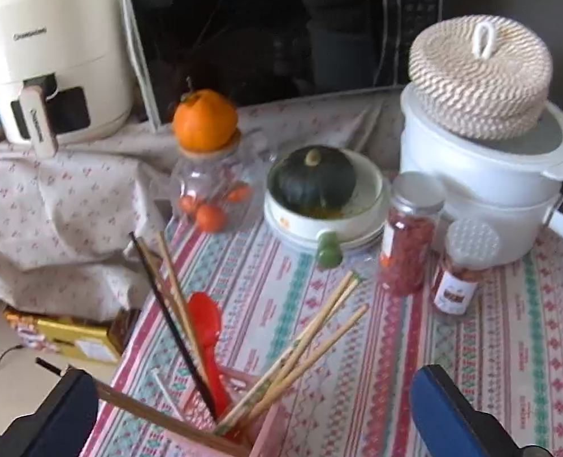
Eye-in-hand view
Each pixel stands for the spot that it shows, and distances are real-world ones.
**need distance the spot at pixel (200, 320) to the spot at pixel (480, 395)
Round it. Don't use digits.**
thirty-two centimetres

**which is nearer, the spot at pixel (200, 320) or the spot at pixel (41, 186)**
the spot at pixel (200, 320)

**is the spot at pixel (480, 395) closer than 70 centimetres to the camera
Return a boolean.**
true

